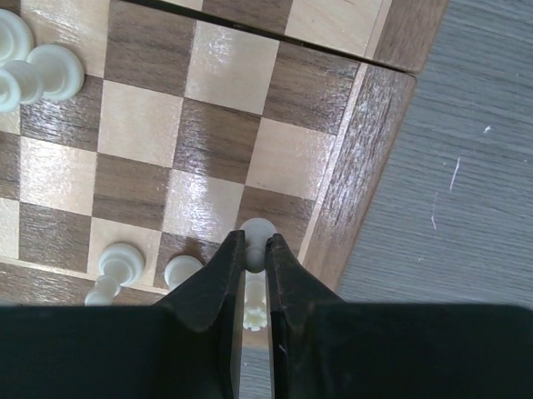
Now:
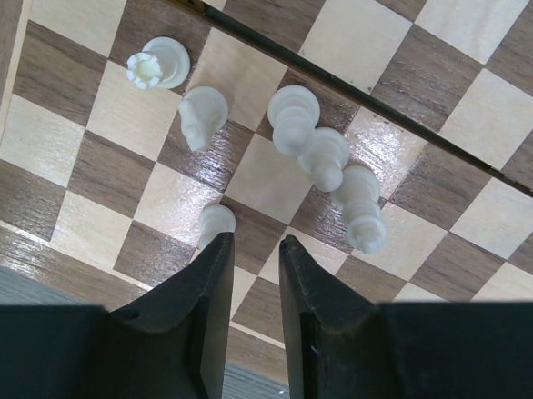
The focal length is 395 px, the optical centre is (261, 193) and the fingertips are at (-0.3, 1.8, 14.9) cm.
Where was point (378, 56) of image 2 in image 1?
out of view
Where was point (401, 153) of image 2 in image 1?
[89, 19]
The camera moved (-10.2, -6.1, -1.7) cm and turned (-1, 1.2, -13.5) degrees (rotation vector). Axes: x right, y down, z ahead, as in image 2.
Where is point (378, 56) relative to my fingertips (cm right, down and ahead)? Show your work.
In image 1: out of view, so can't triangulate
Estimated depth: about 14.1 cm
Right of the camera = (x - centre x) * depth / focal length = (378 - 261) * 14.1 / 395 = 4.2 cm
Down from the camera = (y - centre y) * depth / focal length = (56 - 193) * 14.1 / 395 = -4.9 cm
From the fingertips = (right, down, depth) - fingertips = (4.2, -4.9, 14.1) - (-0.3, 1.8, 14.9) = (4.5, -6.7, -0.8) cm
Would the fingertips close on that exact spot? no
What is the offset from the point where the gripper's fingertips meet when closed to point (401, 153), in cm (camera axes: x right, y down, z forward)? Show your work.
In image 1: (89, 19)
Lens distortion: small
With the camera's turn undone = (89, 19) rotated by (1, -1.2, 13.5) degrees = (125, -28)
Disparity in x = 125 - 401 = -276 px
Pixels from centre = 125 - 261 = -136 px
Depth = (focal length * move right - pixels from centre * move ahead) / disparity = (395 * (-10.2) - (-136) * (-1.7)) / (-276) = (-4029 - 231.2) / (-276) = -4260.2 / (-276) = 15.4 cm
Right of the camera = (x - centre x) * depth / focal length = (401 - 261) * 15.4 / 395 = 5.5 cm
Down from the camera = (y - centre y) * depth / focal length = (153 - 193) * 15.4 / 395 = -1.6 cm
From the fingertips = (right, down, depth) - fingertips = (5.5, -1.6, 15.4) - (-0.3, 1.8, 14.9) = (5.8, -3.4, 0.5) cm
Would the fingertips close on that exact spot? no
